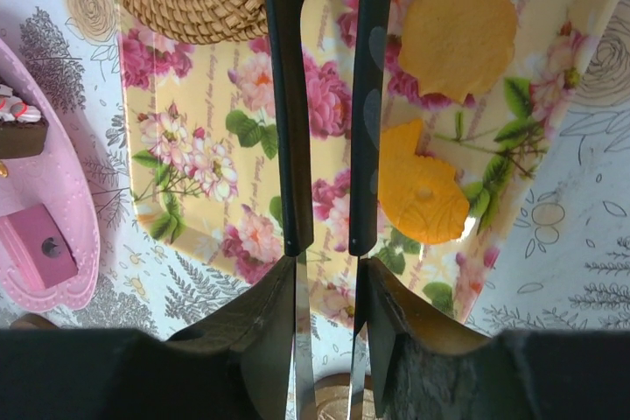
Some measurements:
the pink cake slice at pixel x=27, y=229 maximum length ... 64mm
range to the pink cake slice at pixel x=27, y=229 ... 294mm
